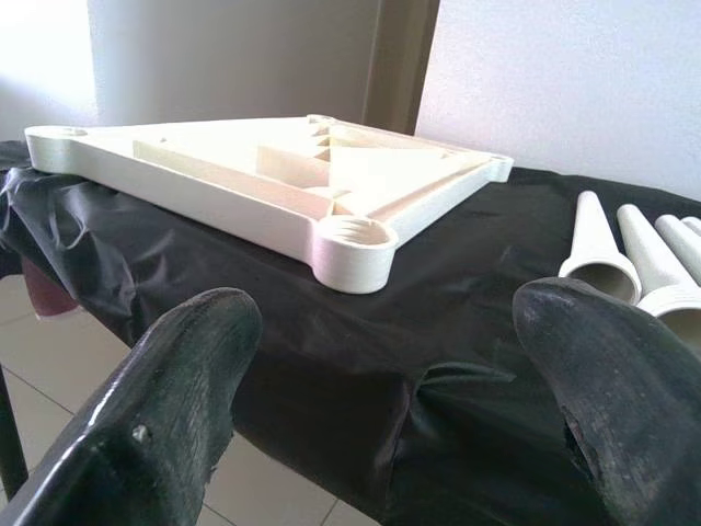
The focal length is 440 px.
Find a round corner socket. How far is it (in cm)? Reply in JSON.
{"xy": [354, 247], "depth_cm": 24.9}
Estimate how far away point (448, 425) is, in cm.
20.2
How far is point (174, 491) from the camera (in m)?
0.063
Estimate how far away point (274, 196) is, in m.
0.313
